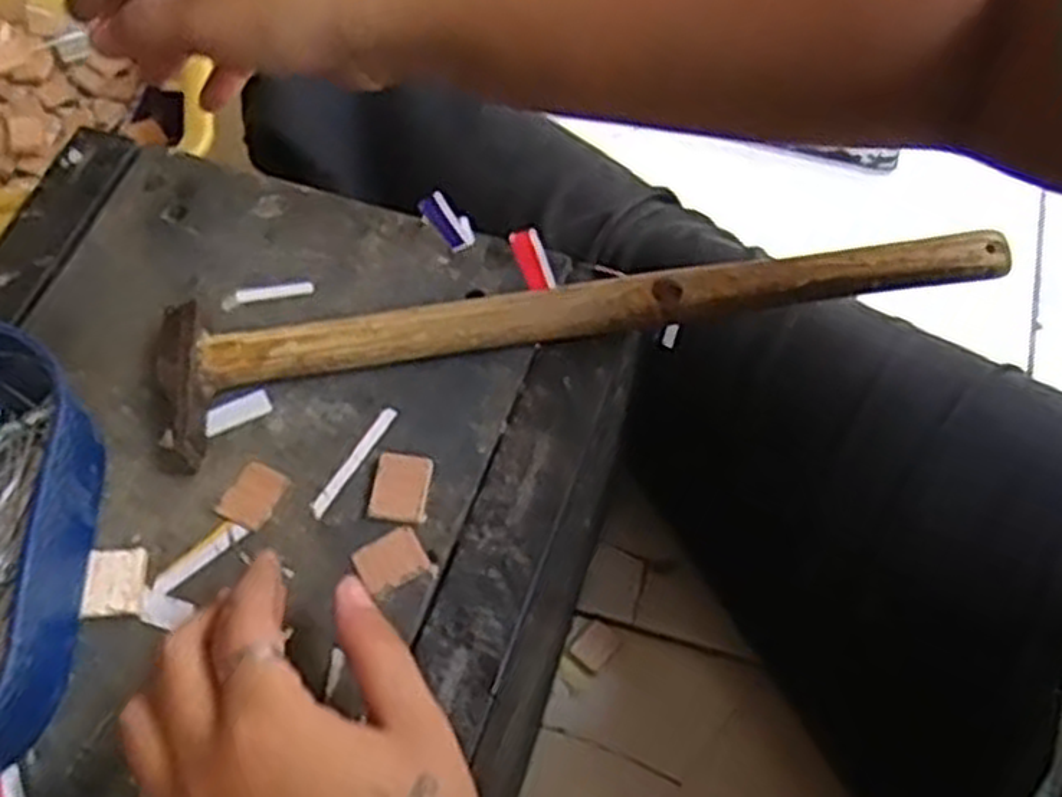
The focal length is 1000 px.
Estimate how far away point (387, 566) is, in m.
0.35
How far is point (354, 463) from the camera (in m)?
0.38
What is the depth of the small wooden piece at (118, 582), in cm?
35.5
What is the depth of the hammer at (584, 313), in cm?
38.8
